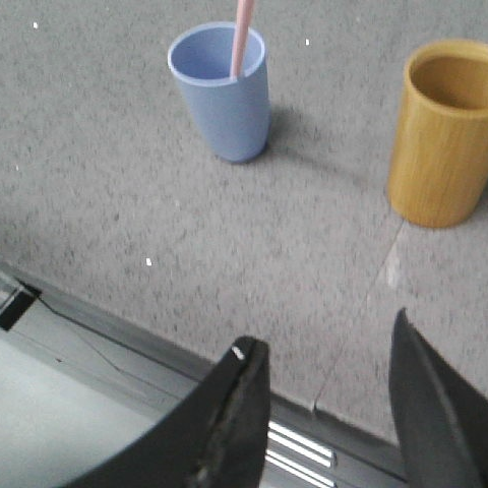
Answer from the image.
The gripper tips — how far from the chopstick? Measure in m. Number only.
0.286

In which direction and by how much should the end effector translate sideways to align with the cup? Measure in m. Number only. Use signs: + is right.
-0.079

Going 0.4 meters along the direction the fingers point: short of the cup still?
No.

Along the gripper frame's vertical axis, how far is the cup from where the gripper points? Measure in m. Number only. Use signs: + is down.
-0.036

